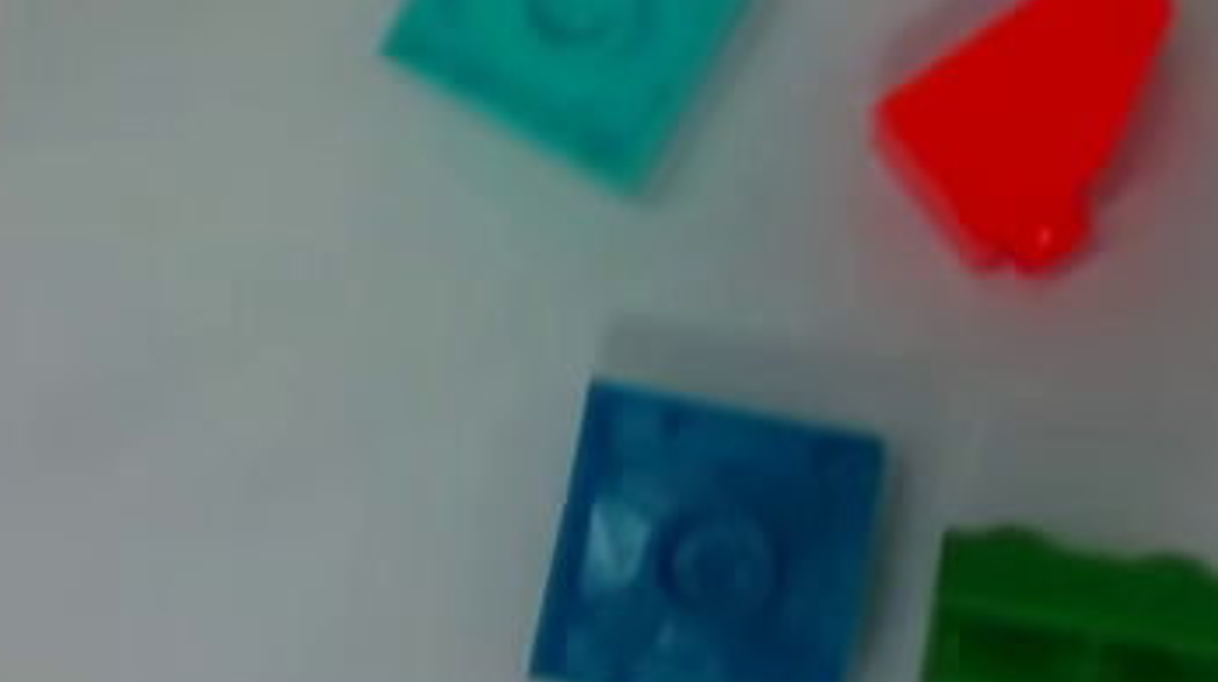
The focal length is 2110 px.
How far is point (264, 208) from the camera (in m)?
0.240
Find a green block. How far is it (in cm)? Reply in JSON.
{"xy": [1107, 641], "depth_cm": 21.1}
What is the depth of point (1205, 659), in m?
0.210
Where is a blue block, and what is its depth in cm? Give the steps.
Pixel: (719, 529)
Edges: (562, 528), (867, 594)
Size in pixels = sqrt((867 - 562)**2 + (594 - 528)**2) = 312 px
Real size ~ 3.2 cm
Depth = focal length * real size / size in pixels = 2110 * 3.2 / 312 = 21.6 cm
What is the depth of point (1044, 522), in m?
0.224
